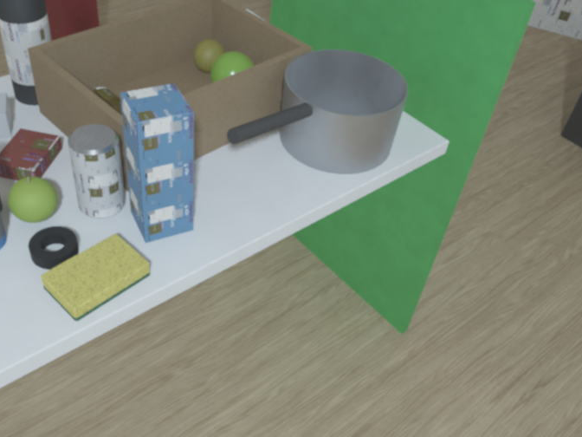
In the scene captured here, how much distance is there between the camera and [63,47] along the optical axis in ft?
3.29

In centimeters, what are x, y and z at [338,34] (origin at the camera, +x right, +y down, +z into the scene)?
(10.0, -39.3, 134.4)

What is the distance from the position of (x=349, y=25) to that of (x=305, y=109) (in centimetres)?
45.1

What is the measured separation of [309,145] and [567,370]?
3.255ft

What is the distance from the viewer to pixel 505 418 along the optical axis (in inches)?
57.04

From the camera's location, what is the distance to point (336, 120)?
94.8 centimetres

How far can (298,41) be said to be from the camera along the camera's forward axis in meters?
1.08

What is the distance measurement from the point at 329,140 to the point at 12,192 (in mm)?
465

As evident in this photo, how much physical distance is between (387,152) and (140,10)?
200.1cm

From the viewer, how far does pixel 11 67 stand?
3.356ft

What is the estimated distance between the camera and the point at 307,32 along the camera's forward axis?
141.7 cm

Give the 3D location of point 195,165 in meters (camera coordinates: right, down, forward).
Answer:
(-0.153, -0.085, 0.997)

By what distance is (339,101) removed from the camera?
3.769ft

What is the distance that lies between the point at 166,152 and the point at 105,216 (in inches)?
6.82

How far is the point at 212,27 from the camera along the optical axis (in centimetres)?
121.5

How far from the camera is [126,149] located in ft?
2.68

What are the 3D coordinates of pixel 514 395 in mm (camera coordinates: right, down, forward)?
(526, 416, 1496)

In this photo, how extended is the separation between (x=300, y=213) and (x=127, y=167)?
0.26 m
